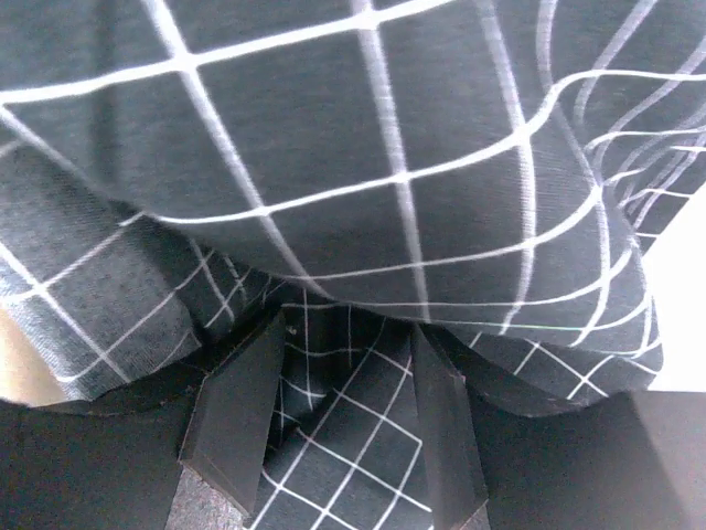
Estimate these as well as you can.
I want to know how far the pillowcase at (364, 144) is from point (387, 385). ~4.0 inches
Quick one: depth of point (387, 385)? ~5.8 inches
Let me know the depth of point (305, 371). ~5.8 inches
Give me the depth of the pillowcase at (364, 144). ~2.5 inches
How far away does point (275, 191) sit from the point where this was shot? ~2.7 inches
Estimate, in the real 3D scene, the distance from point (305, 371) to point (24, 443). ~4.3 inches
